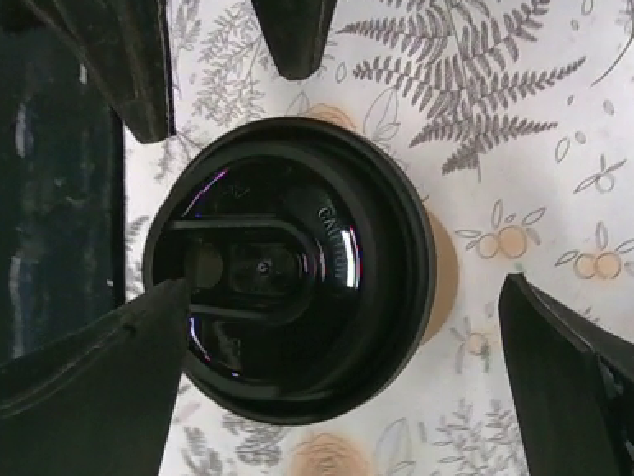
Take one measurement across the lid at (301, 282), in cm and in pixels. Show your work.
Actual size ≈ 8.4 cm
Opposite edges: (231, 134), (359, 404)
Apparent size = sqrt((359 - 231)^2 + (404 - 134)^2) = 299 px
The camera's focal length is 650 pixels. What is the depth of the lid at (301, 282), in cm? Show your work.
Distance = focal length * actual size / apparent size = 650 * 8.4 / 299 = 18.3 cm
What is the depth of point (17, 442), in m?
0.074
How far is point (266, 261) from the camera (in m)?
0.177
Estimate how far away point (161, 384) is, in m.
0.129
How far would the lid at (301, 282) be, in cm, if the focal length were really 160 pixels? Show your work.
Distance = focal length * actual size / apparent size = 160 * 8.4 / 299 = 4.5 cm
